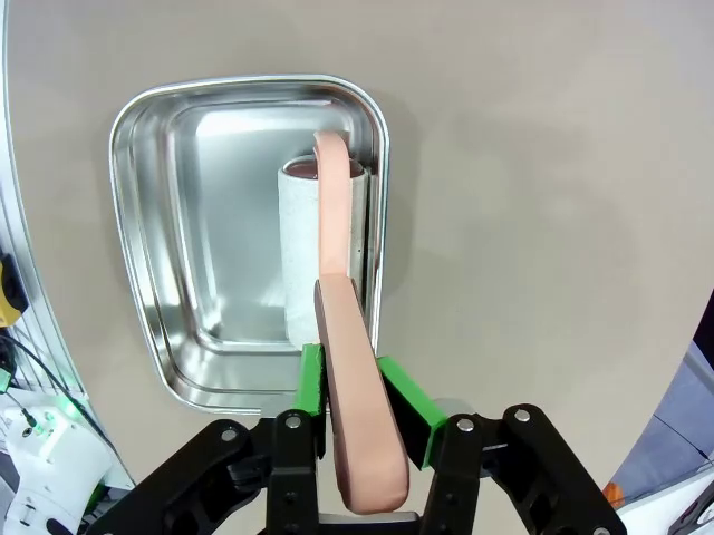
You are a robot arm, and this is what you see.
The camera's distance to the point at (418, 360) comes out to 29 centimeters.
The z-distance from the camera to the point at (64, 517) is 38 centimeters.
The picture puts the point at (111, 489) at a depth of 59 centimeters.
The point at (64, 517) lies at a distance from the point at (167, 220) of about 51 centimeters.
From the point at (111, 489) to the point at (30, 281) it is 45 centimeters.
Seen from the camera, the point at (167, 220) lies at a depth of 22 centimeters.
